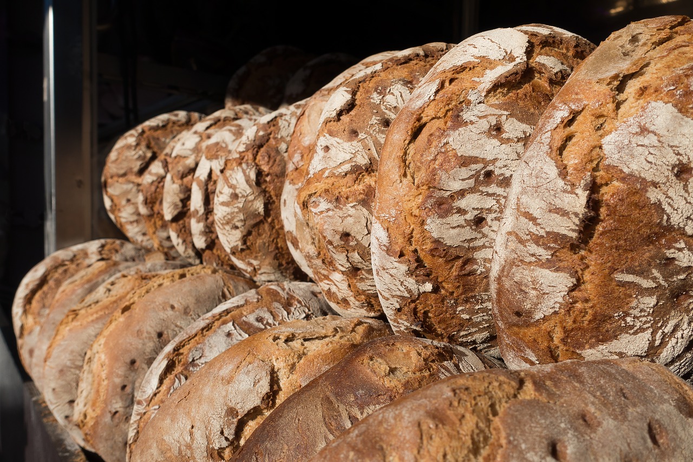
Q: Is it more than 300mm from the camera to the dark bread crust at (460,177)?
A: Yes
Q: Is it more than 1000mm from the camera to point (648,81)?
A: No
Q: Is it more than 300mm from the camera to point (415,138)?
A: Yes
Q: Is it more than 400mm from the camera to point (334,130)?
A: Yes
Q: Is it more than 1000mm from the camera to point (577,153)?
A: No
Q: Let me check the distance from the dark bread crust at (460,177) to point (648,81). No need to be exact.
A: About 15cm
